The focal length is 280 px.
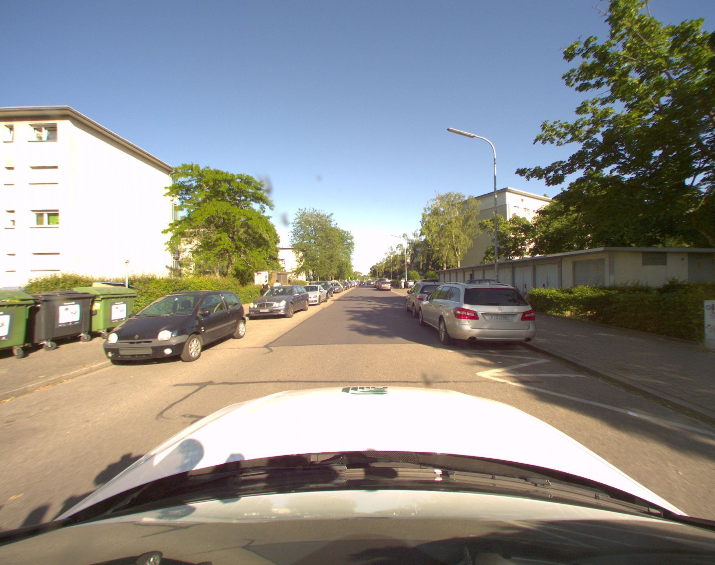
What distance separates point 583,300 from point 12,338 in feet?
48.1

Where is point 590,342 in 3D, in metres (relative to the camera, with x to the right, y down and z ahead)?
(5.16, 1.32, 6.18)

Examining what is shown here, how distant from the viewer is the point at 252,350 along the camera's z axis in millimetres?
6557

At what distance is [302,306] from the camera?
54.9ft

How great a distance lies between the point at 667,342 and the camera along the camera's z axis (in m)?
5.87

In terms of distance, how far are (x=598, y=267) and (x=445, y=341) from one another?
1270 cm

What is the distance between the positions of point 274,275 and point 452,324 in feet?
121

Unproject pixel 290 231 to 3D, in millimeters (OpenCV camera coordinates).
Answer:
(-15761, -11670, 65460)

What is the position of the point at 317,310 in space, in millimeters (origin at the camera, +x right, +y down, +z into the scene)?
(-2193, 1509, 15316)

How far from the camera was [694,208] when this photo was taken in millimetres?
8575

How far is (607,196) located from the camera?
9.48m

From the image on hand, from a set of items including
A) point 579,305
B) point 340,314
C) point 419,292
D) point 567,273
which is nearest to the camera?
point 579,305

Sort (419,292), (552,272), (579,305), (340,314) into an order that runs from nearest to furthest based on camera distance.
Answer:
(579,305) < (419,292) < (340,314) < (552,272)

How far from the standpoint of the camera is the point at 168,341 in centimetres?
544

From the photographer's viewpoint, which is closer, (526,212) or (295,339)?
(295,339)

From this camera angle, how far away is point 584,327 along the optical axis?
785 cm

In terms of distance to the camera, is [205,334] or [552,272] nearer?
[205,334]

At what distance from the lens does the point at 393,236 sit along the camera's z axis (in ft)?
152

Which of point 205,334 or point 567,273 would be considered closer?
point 205,334

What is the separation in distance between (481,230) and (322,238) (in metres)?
33.6

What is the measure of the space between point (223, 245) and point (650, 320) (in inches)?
874

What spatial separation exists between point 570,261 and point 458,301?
46.3ft

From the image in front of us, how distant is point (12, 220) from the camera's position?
17.8 metres
